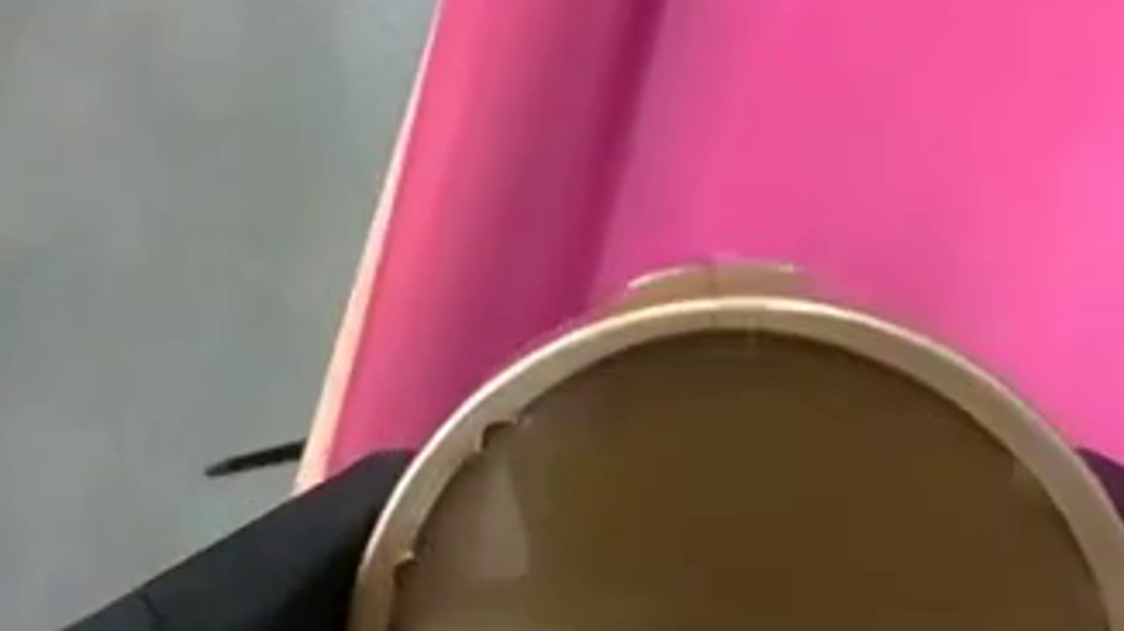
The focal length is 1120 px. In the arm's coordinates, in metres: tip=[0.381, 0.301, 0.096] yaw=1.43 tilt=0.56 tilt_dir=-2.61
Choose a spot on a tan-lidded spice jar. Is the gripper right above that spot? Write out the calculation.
Tan-lidded spice jar: pixel (753, 615)
Spot straight below the gripper: (737, 507)
Offset right in the image ~ 0.008 m
Offset up in the image ~ -0.005 m
Image right, in the arm's axes = (cos(yaw), sin(yaw)) = (cos(1.43), sin(1.43)) = (0.140, 0.990)
Image up, in the arm's axes = (-sin(yaw), cos(yaw)) = (-0.990, 0.140)
Move = offset right * image right + offset up * image up = 0.008 * (0.140, 0.990) + (-0.005) * (-0.990, 0.140) = (0.006, 0.007) m
Target = tip + move = (0.381, 0.301) + (0.006, 0.007) = (0.387, 0.308) m
Length of the move = sqrt(0.006**2 + 0.007**2) = 0.009 m
Lined up (within 0.02 m)? 0.009 < 0.02, so yes
